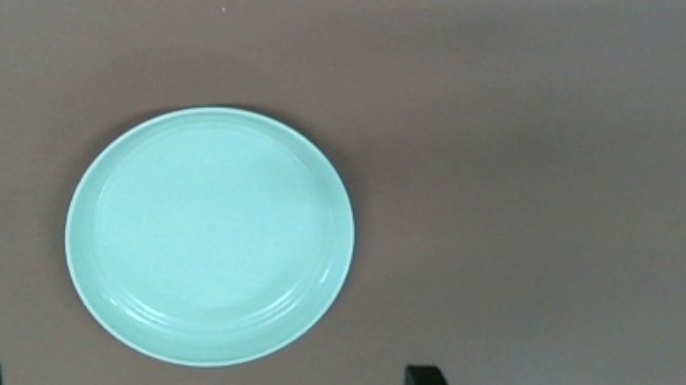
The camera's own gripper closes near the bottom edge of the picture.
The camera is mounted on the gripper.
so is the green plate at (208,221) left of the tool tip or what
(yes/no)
Yes
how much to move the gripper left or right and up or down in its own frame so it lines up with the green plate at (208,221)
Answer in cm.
1.9 cm left, 4.2 cm down
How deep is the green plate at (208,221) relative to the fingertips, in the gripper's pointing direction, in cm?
32.3 cm
